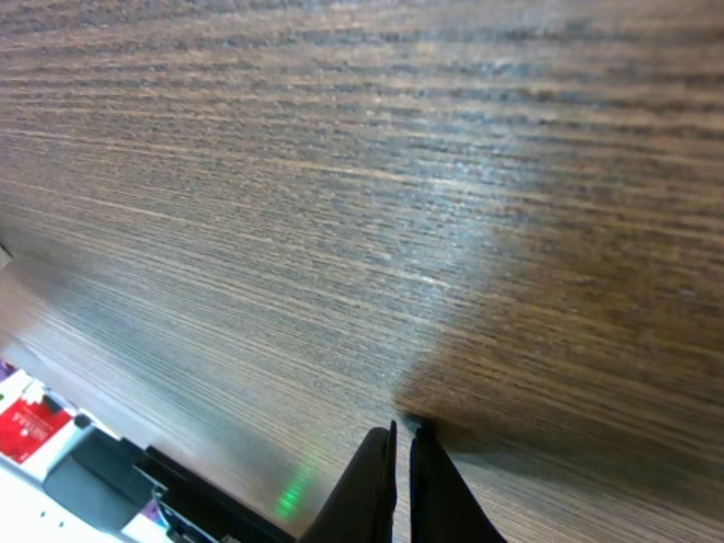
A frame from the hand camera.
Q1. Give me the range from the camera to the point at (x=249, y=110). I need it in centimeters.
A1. 5.8 centimeters.

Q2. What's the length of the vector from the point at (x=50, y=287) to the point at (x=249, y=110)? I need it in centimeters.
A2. 16.8 centimeters.

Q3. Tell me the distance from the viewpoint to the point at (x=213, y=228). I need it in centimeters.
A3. 8.3 centimeters.

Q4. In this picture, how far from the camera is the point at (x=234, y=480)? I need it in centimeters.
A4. 30.4 centimeters.

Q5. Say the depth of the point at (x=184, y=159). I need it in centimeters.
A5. 7.3 centimeters.

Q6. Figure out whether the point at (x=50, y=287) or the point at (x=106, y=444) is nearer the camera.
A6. The point at (x=50, y=287).

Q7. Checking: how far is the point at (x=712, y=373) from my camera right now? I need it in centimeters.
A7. 4.5 centimeters.

